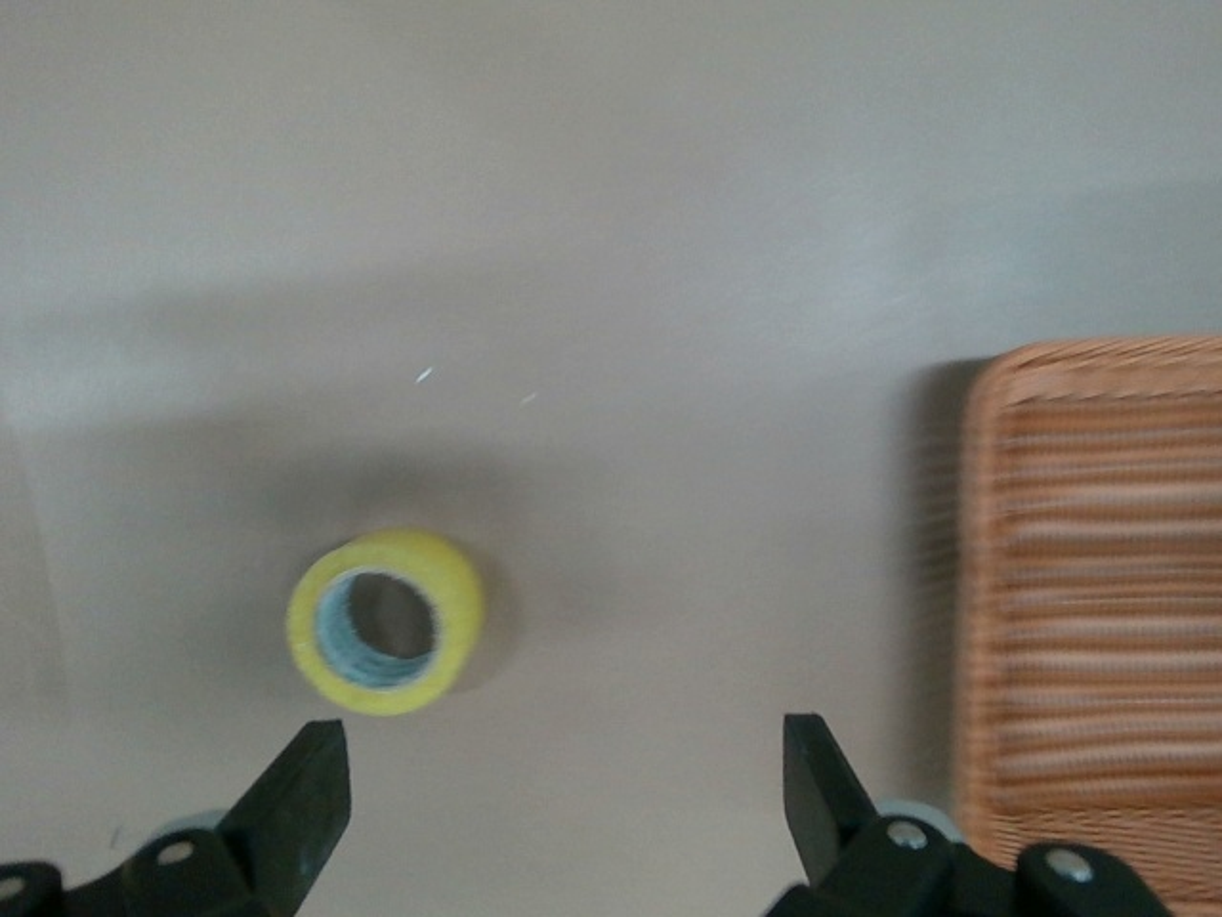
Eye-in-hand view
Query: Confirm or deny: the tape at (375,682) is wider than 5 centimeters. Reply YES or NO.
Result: YES
